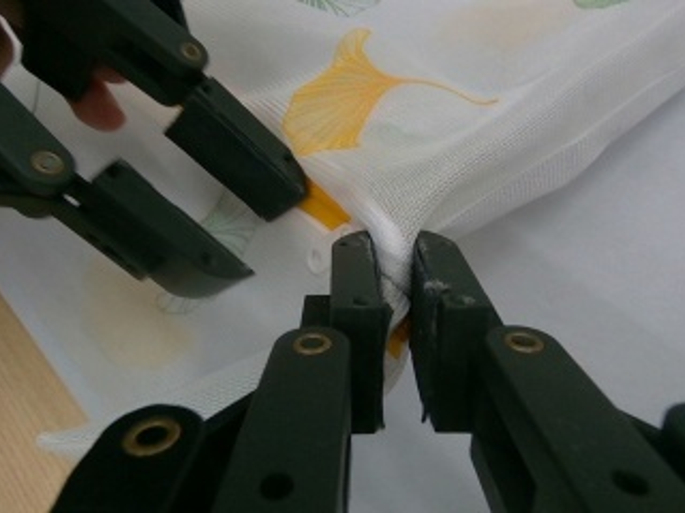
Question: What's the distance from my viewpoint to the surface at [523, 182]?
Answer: about 12.4 centimetres

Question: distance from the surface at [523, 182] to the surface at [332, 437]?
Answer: about 9.5 centimetres

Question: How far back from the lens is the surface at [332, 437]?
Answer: about 5.3 centimetres

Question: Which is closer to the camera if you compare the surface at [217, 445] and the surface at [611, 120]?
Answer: the surface at [217, 445]

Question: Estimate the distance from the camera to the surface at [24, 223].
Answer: about 19.6 centimetres

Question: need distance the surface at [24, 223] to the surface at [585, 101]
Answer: about 21.2 centimetres

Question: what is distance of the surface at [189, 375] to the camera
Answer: about 15.4 centimetres

